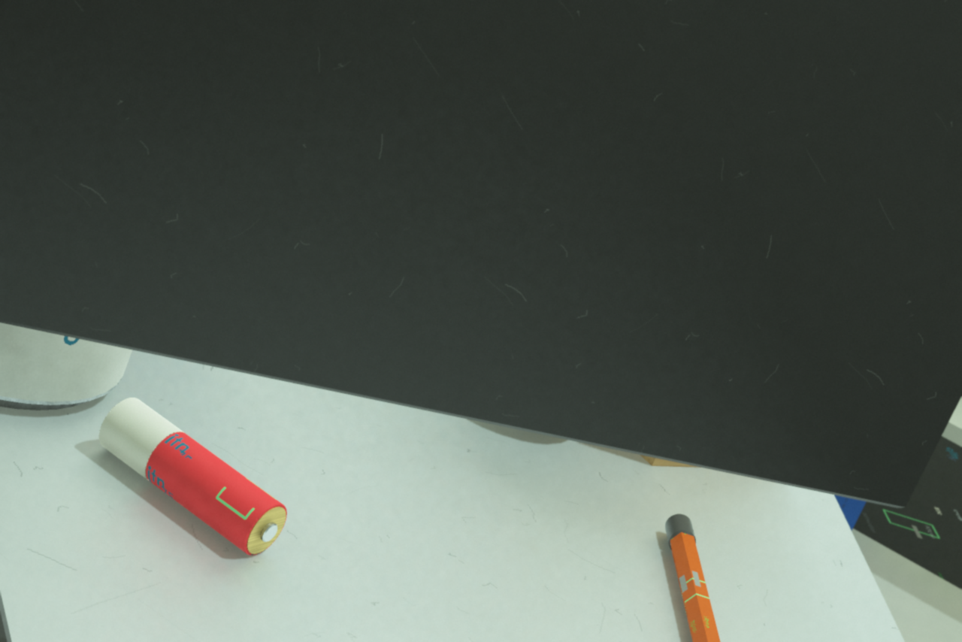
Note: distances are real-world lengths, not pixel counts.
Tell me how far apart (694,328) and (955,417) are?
183.4 cm

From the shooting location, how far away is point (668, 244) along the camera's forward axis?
1.487 ft

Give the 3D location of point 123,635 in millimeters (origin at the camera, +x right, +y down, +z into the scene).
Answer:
(-76, 67, 495)

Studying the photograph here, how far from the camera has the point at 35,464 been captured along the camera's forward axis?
548mm

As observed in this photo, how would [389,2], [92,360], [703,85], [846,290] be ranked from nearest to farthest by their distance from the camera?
1. [389,2]
2. [703,85]
3. [846,290]
4. [92,360]

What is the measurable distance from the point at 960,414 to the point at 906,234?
6.020 feet

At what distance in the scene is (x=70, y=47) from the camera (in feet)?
1.305

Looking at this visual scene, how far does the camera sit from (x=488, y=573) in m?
0.585

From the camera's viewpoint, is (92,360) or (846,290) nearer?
(846,290)

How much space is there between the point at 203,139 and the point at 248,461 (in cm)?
19.1

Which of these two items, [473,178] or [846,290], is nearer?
[473,178]

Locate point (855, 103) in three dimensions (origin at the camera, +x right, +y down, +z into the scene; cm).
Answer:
(7.3, -4.2, 45.1)

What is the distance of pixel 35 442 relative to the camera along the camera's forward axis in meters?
0.557

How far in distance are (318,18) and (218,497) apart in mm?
168

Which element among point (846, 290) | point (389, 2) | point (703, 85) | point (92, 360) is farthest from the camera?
point (92, 360)

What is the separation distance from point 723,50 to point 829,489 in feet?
0.354

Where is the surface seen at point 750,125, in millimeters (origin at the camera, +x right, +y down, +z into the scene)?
(52, -37, 446)

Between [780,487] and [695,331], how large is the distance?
25.6cm

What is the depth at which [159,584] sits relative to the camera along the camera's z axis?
1.705 ft

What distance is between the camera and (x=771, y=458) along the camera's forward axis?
486mm

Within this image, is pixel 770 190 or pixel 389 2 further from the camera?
pixel 770 190

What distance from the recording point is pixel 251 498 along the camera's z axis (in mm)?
543

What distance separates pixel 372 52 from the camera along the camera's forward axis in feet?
1.362
